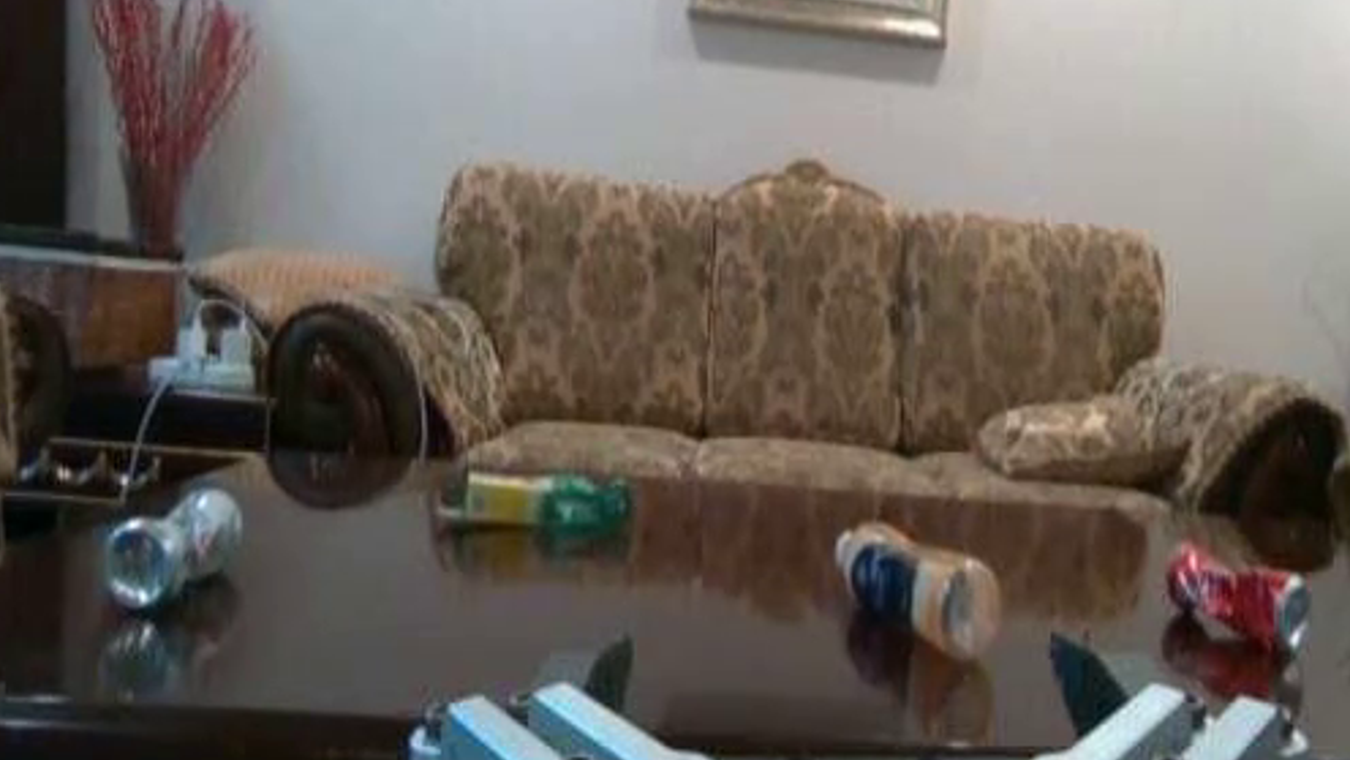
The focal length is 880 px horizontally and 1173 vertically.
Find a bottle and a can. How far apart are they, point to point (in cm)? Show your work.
Bottle: pixel (937, 592), depth ≈ 77.1 cm
Can: pixel (1258, 600), depth ≈ 87.1 cm
Offset in the image plane ≈ 33.7 cm
Depth offset = 87.1 - 77.1 = 10.0 cm
Distance = √(offset in the image plane² + depth offset²) = √(33.7² + 10.0²) = 35.2 cm
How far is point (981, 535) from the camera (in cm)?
123.6
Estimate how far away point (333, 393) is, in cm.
179.9
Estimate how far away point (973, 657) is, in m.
0.781
